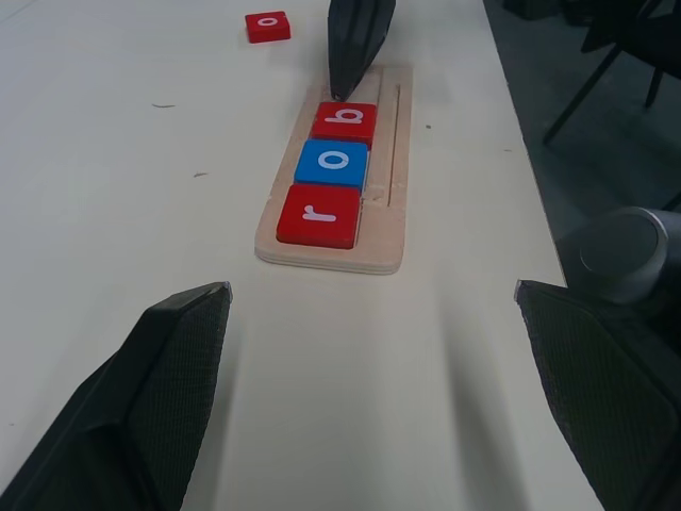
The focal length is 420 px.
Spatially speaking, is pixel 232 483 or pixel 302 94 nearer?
pixel 232 483

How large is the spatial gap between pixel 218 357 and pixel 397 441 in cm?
7.3

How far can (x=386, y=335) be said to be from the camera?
6.40 inches

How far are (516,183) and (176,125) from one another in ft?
0.644

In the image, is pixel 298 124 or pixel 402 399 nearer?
pixel 402 399

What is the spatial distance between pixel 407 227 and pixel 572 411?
12.8 cm

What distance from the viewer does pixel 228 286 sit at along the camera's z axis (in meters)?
0.105

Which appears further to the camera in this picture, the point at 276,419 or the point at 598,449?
the point at 276,419

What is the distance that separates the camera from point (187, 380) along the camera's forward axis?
7.6 centimetres

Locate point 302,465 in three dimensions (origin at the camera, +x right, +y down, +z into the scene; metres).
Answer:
(-0.012, 0.067, 0.133)

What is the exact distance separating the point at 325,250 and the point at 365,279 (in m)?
0.021

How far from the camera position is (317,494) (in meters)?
0.128

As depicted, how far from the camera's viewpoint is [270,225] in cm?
19.4

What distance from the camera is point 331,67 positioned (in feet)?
0.796

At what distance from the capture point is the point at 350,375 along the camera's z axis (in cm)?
15.2

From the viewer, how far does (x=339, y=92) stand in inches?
9.68

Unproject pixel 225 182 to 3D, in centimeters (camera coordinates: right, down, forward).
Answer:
(-6.0, -3.8, 21.9)

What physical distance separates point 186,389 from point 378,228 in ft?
0.423

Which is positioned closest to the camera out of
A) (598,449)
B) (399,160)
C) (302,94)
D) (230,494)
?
(598,449)

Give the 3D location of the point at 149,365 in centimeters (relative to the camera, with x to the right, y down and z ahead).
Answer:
(-3.0, 1.7, 6.5)

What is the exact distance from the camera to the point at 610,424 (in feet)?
0.226

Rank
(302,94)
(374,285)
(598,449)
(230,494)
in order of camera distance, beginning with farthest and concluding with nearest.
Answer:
(302,94) → (374,285) → (230,494) → (598,449)

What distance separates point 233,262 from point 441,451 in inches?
4.42
